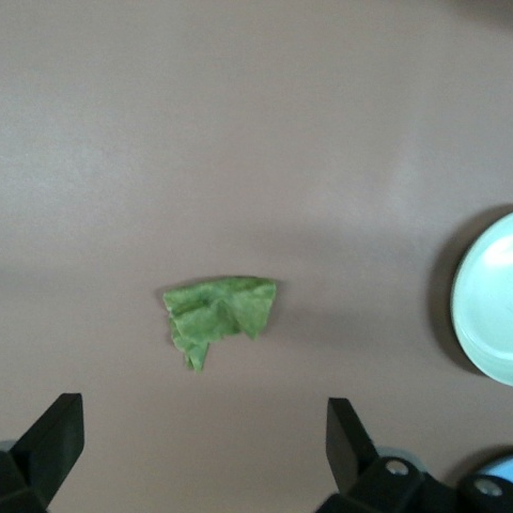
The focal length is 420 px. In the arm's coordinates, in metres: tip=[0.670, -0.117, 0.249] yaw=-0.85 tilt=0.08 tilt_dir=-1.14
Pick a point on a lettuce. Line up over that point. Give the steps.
Lettuce: pixel (219, 316)
Going straight down, the gripper lands at: (203, 296)
Offset right in the image ≈ 0.016 m
Offset up in the image ≈ -0.022 m
Image right, in the arm's axes = (cos(yaw), sin(yaw)) = (cos(-0.85), sin(-0.85)) = (0.660, -0.751)
Image up, in the arm's axes = (-sin(yaw), cos(yaw)) = (0.751, 0.660)
Move = offset right × image right + offset up × image up = 0.016 × (0.660, -0.751) + (-0.022) × (0.751, 0.660) = (-0.006, -0.027) m
Goal = tip + move = (0.670, -0.117) + (-0.006, -0.027) = (0.664, -0.144) m
Length of the move = √((-0.006)² + (-0.027)²) = 0.028 m
Lined up already (within 0.02 m)? 0.028 ≥ 0.02, so no
